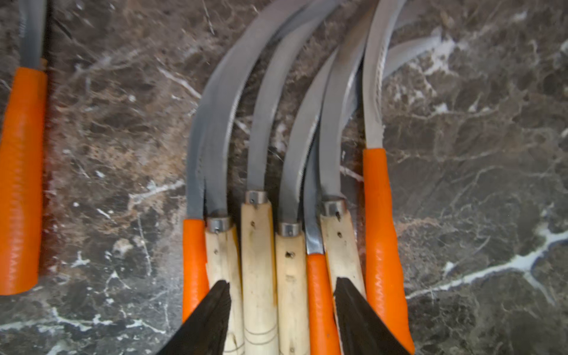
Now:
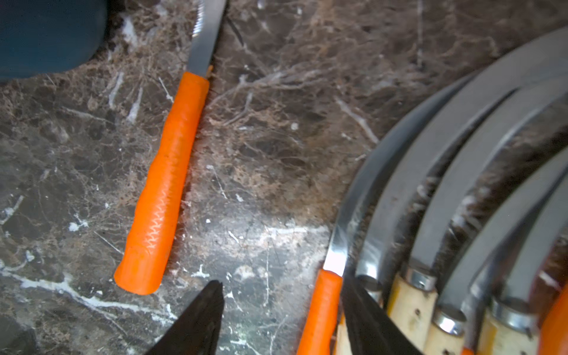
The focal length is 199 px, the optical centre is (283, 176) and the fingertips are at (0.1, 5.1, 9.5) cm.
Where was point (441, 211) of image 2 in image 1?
[258, 139]
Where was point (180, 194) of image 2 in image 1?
[38, 182]
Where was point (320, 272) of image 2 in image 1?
[184, 222]
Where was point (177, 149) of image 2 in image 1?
[20, 135]
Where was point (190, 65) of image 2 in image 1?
[23, 61]
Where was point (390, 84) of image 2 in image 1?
[196, 50]
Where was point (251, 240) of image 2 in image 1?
[120, 212]
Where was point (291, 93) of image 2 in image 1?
[122, 71]
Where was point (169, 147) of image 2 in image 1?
[11, 135]
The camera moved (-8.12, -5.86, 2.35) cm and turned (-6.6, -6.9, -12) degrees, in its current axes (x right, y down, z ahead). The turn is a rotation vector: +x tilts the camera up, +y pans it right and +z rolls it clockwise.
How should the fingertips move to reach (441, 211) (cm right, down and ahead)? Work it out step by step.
Same point in image 1: (258, 139)
Lens distortion: small
Corrected for the turn = (258, 139) rotated by (6.6, 6.9, 12) degrees = (292, 113)
Parallax in x = 292 - 441 = -149 px
Pixels from centre = 292 - 283 = 9 px
Depth = (focal length * move right - pixels from centre * move ahead) / parallax = (199 * (-8.12) - 9 * 2.35) / (-149) = (-1615.88 - 21.15) / (-149) = -1637.03 / (-149) = 11.0 cm
Right of the camera ≈ 8.8 cm
Down from the camera ≈ 1.8 cm
From the fingertips = (right, down, depth) - fingertips = (8.8, 1.8, 11.0) - (0.1, 5.1, 9.5) = (8.7, -3.3, 1.5) cm
Between the fingers? no
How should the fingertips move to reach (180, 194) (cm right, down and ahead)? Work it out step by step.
Same point in image 1: (38, 182)
Lens distortion: small
Corrected for the turn = (38, 182) rotated by (6.6, 6.9, 12) degrees = (93, 117)
Parallax in x = 93 - 180 = -87 px
Pixels from centre = 93 - 283 = -190 px
Depth = (focal length * move right - pixels from centre * move ahead) / parallax = (199 * (-8.12) - (-190) * 2.35) / (-87) = (-1615.88 - (-446.5)) / (-87) = -1169.38 / (-87) = 13.4 cm
Right of the camera = (x - centre x) * depth / focal length = (180 - 283) * 13.4 / 199 = -6.9 cm
Down from the camera = (y - centre y) * depth / focal length = (194 - 176) * 13.4 / 199 = 1.2 cm
From the fingertips = (right, down, depth) - fingertips = (-6.9, 1.2, 13.4) - (0.1, 5.1, 9.5) = (-7.0, -3.9, 3.9) cm
Between the fingers? no
